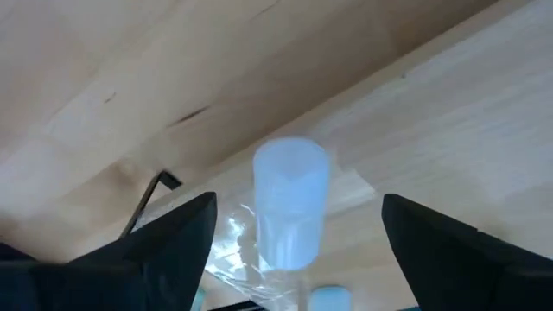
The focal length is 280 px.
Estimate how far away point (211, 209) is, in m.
0.094
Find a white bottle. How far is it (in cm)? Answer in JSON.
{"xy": [290, 159], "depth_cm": 11.8}
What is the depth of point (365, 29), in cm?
13.9
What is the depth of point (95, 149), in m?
0.203
